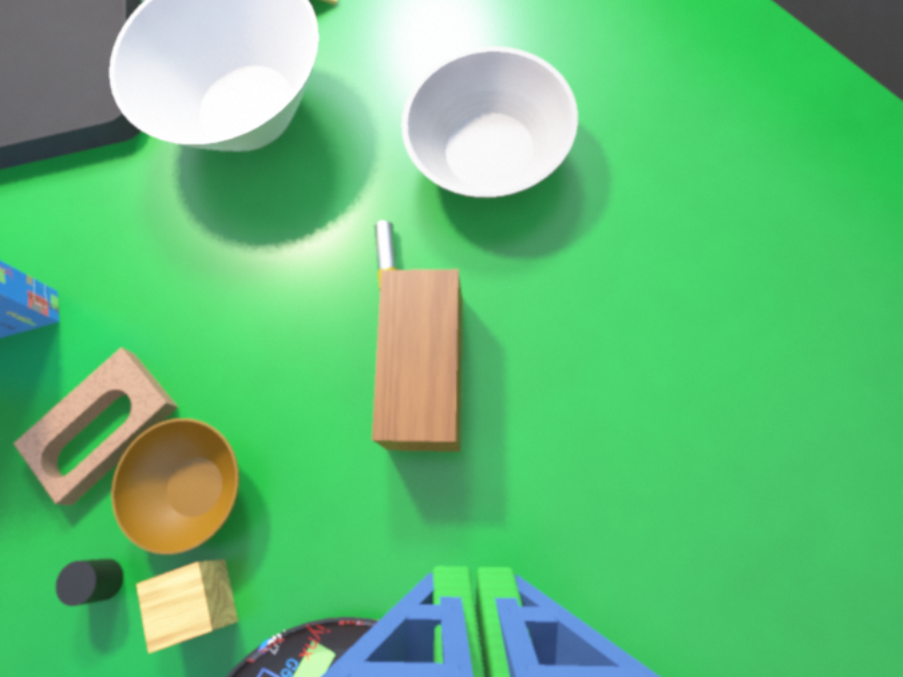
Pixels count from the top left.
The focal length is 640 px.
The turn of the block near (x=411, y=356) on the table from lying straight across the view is 89 degrees.
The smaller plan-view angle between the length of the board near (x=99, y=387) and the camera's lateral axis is 45 degrees.
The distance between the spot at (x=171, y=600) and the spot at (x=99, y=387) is 15.6 cm.
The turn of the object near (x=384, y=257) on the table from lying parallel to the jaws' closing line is 83 degrees.
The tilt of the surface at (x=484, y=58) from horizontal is 62 degrees.
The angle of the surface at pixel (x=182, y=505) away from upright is 89 degrees.
